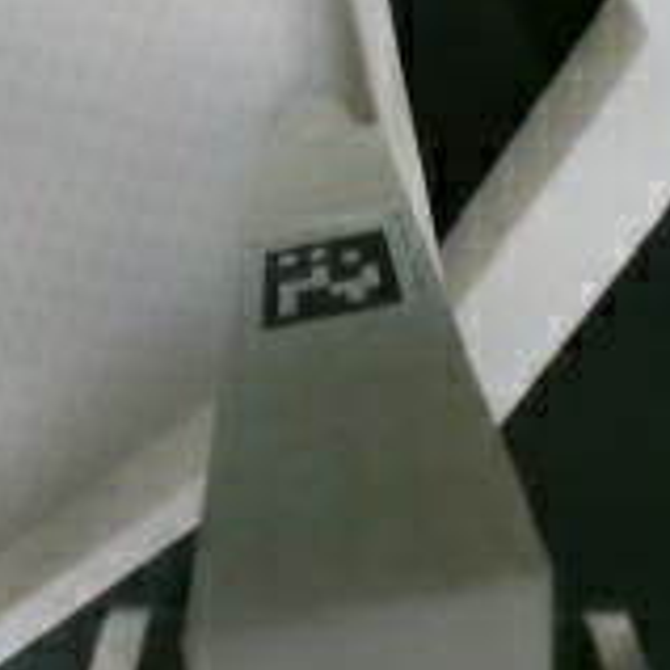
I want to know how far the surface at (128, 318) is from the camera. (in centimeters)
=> 16.5 centimetres
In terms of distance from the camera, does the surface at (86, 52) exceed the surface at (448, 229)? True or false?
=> false
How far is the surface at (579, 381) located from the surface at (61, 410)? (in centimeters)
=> 14.5 centimetres
